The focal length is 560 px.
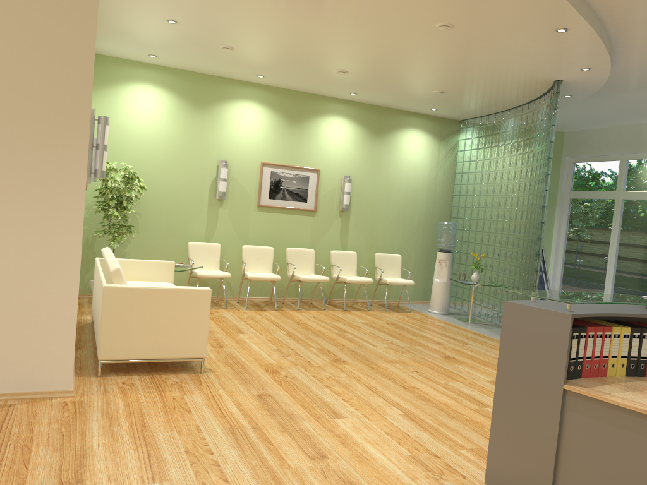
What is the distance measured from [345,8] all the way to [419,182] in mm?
5095

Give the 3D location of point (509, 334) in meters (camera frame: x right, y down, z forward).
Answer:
(1.04, 0.51, 3.14)

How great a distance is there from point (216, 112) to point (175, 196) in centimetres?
139

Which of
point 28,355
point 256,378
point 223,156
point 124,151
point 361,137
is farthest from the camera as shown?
point 361,137

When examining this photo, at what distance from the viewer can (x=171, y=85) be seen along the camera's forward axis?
805 centimetres

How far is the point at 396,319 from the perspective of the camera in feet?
27.2

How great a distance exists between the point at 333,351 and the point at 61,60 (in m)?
3.79

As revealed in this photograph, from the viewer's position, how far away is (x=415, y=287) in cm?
1001

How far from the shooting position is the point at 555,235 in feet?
36.7

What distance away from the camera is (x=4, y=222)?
12.4ft

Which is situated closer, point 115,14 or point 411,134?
point 115,14

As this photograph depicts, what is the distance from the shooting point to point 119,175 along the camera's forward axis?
310 inches

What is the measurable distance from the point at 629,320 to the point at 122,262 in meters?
5.09

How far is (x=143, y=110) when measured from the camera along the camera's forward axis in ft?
26.0

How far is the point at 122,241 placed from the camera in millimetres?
7966

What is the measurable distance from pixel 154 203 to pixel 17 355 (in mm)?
4446

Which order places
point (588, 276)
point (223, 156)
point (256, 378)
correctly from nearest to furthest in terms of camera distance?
point (256, 378) < point (223, 156) < point (588, 276)

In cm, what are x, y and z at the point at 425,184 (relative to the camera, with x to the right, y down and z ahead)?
(181, -103, 992)

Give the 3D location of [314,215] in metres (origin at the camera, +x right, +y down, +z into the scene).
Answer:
(-0.14, -0.45, 9.11)

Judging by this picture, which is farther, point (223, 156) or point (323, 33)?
point (223, 156)

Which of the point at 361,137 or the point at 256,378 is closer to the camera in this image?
the point at 256,378

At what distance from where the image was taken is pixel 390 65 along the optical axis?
22.5 ft

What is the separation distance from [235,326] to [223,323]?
203 millimetres
